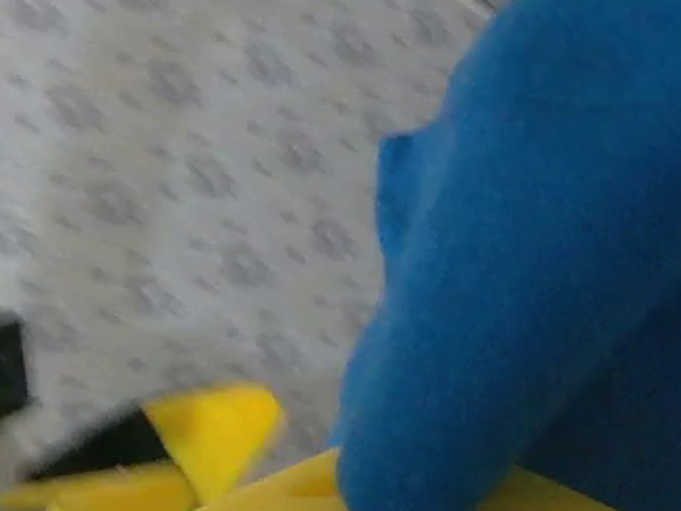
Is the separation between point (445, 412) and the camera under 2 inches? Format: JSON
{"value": false}
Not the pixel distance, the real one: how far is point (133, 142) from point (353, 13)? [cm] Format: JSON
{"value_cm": 23.9}
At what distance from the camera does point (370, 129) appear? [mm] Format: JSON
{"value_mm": 776}
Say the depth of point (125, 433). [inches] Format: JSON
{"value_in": 14.7}
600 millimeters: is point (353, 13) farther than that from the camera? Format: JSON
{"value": true}
